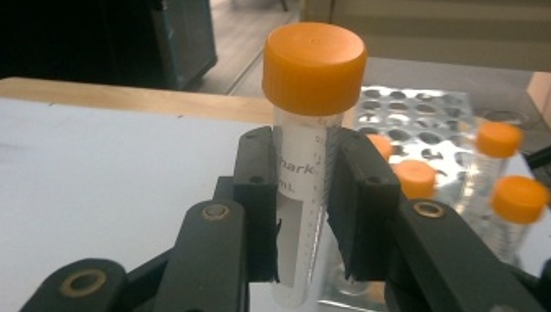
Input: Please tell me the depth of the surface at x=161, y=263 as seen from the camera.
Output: roughly 7.2 cm
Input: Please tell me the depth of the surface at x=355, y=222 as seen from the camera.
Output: roughly 7.8 cm
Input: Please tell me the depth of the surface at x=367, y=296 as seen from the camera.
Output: roughly 17.5 cm
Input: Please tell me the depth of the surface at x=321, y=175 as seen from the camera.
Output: roughly 8.5 cm
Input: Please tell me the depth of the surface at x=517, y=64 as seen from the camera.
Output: roughly 131.1 cm
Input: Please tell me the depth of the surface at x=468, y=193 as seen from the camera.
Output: roughly 21.2 cm
